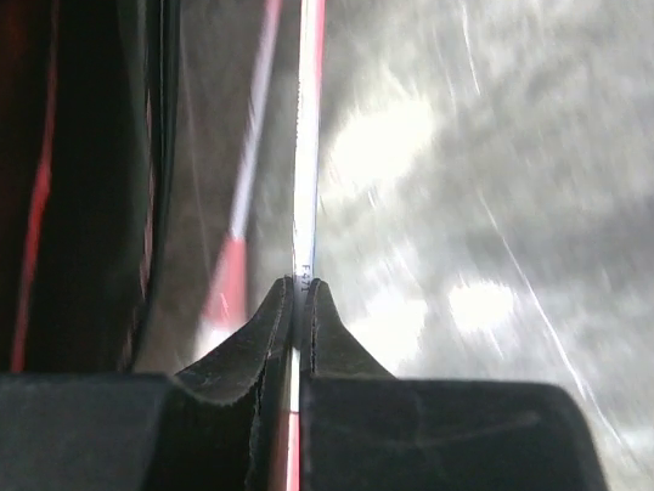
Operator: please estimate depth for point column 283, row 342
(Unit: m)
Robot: 0.094
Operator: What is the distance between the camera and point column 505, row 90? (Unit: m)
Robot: 0.176
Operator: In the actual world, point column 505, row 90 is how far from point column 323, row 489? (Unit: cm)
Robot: 17.7
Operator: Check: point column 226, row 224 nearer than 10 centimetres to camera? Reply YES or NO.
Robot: NO
